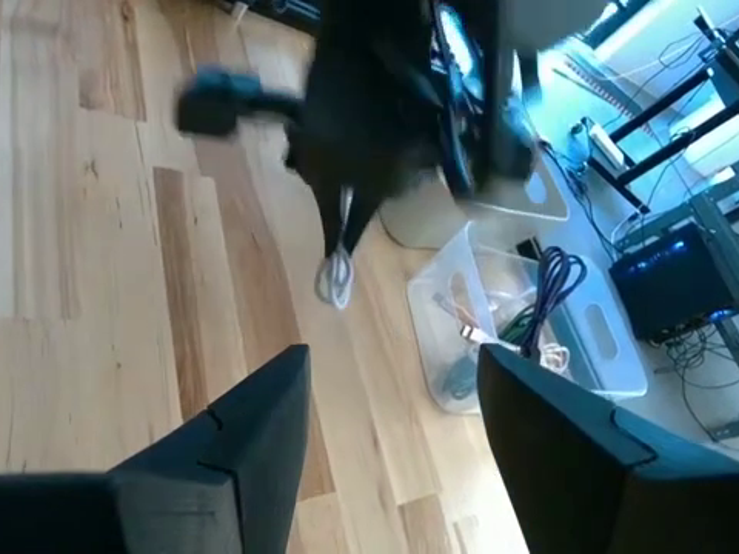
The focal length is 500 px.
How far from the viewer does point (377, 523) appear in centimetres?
31.3

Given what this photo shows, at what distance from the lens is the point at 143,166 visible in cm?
33.2

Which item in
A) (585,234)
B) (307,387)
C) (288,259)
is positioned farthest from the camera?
(585,234)

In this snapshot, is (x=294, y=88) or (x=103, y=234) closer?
(x=103, y=234)

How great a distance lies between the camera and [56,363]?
245mm

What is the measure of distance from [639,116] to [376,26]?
3923 mm

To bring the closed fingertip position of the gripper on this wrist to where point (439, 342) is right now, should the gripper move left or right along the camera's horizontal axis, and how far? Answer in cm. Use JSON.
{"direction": "right", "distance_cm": 4.7}

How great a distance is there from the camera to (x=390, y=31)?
0.211 metres

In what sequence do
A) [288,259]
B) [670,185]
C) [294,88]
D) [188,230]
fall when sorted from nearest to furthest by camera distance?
[188,230], [288,259], [294,88], [670,185]

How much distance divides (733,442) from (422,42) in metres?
3.227

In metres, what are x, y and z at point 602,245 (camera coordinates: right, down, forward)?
(1.375, -0.186, 2.981)

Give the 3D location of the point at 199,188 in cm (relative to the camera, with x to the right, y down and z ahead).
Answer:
(-12.1, -6.3, 35.1)

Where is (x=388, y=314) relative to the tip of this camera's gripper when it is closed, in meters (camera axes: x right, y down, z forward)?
(0.008, 0.012, 0.298)

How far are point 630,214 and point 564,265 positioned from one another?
3.270 metres

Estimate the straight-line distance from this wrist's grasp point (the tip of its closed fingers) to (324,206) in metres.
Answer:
0.185

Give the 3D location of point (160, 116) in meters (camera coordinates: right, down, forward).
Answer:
(-0.154, -0.118, 0.361)

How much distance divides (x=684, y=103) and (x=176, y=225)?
3.973m

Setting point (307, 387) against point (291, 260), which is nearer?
point (307, 387)

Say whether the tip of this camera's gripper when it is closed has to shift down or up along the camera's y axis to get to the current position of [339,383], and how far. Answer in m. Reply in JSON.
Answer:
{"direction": "down", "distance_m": 0.056}

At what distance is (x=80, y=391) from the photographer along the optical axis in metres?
0.246

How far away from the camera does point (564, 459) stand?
7.2cm

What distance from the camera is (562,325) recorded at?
1.700 feet

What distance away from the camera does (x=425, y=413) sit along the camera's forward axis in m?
0.382

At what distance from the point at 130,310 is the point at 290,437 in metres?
0.234

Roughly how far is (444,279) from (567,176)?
3.048 m

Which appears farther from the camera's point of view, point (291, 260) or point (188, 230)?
point (291, 260)

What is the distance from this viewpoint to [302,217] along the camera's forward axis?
400 mm
